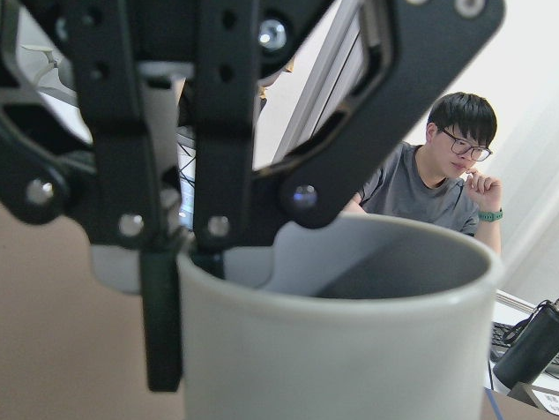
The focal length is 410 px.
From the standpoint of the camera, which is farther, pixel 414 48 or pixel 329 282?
pixel 329 282

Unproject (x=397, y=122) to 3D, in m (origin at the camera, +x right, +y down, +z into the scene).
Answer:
(0.025, -0.018, 0.086)

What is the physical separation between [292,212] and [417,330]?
37 millimetres

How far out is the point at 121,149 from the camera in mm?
92

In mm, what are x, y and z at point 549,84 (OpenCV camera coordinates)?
(1476, -687, 2211)

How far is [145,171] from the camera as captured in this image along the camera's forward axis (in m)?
0.09

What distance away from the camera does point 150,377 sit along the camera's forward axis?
0.12 meters

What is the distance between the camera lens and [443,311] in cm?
8.6

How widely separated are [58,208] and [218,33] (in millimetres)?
55

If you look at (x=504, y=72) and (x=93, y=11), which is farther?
(x=504, y=72)

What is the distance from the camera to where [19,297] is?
0.42 meters

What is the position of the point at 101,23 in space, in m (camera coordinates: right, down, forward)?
(-0.036, -0.037, 0.082)

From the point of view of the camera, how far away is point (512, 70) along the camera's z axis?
7.220 ft

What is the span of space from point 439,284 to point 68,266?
0.47 metres

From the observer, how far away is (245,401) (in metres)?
0.09

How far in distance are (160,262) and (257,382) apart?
0.04 m

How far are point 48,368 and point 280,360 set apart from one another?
36.9 centimetres

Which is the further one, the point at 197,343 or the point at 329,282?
the point at 329,282

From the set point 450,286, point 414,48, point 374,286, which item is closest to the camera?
point 414,48

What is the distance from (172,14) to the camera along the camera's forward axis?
0.270 feet

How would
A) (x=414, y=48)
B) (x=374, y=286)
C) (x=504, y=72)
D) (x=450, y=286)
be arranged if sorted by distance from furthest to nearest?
(x=504, y=72), (x=374, y=286), (x=450, y=286), (x=414, y=48)

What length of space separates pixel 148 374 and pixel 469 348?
0.09 m

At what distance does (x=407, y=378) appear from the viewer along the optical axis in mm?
88
